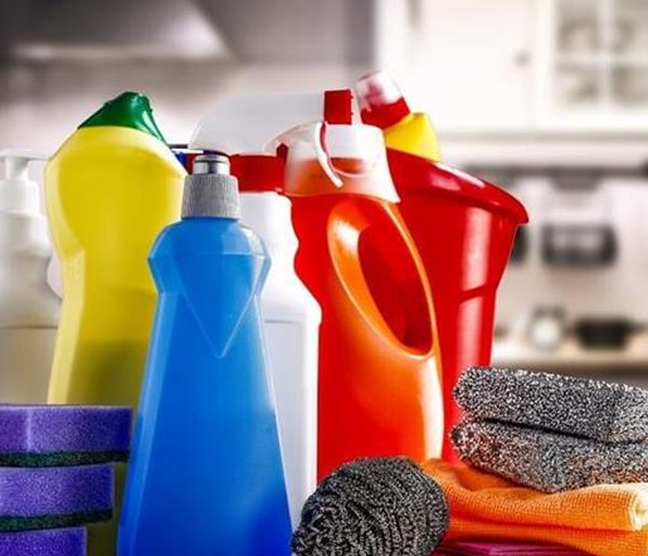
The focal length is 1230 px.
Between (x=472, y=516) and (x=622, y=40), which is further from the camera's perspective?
(x=622, y=40)

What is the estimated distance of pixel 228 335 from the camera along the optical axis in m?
0.63

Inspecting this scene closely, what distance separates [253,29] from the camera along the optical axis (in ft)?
10.5

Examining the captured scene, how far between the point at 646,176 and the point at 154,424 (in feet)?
9.40

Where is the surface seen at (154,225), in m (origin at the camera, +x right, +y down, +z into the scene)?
(-0.10, -0.03, 0.72)

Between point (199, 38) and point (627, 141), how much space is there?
115 centimetres

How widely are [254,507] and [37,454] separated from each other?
11 cm

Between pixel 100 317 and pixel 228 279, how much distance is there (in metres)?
0.11

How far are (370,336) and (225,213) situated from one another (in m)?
0.16

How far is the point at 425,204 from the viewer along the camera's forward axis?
0.87 meters

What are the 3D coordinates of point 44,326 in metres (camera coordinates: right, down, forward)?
(-0.17, 0.03, 0.75)

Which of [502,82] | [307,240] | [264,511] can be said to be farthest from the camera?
[502,82]

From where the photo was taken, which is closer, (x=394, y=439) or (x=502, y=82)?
(x=394, y=439)

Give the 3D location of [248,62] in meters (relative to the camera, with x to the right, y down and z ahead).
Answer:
(-0.19, -0.56, 3.19)

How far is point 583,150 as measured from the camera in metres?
3.28

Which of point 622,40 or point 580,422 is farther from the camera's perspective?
point 622,40

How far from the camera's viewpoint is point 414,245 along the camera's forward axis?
0.84m

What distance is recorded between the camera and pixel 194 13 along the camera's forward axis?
317cm

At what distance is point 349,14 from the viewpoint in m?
3.09

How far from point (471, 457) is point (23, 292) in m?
0.29

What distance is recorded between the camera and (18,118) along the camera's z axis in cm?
325

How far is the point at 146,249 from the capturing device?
28.3 inches

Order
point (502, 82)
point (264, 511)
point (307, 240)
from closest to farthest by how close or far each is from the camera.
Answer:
point (264, 511) < point (307, 240) < point (502, 82)
